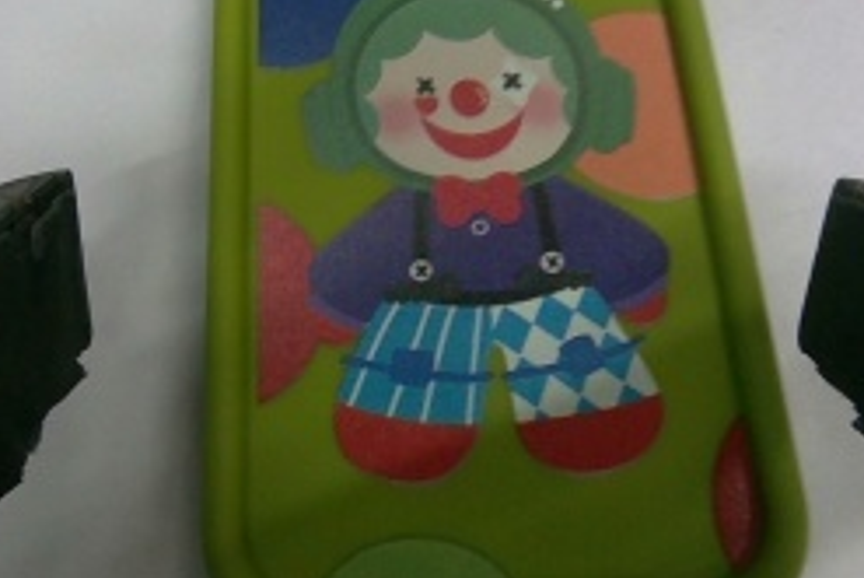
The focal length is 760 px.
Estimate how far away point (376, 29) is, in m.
0.118
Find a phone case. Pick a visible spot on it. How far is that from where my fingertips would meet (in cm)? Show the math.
Where the fingertips would meet: at (439, 229), depth ≈ 11.4 cm
Phone case: at (494, 432), depth ≈ 9.9 cm
Ahead = object depth − fingertip depth = 9.9 − 11.4 = -1.5 cm
Right of the fingertips ≈ 0.6 cm
Down from the fingertips ≈ 2.6 cm
Total distance = √(ahead² + right² + down²) = √((-1.5)² + 0.6² + 2.6²) = 3.1 cm
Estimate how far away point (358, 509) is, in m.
0.097
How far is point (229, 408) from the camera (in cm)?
10.2
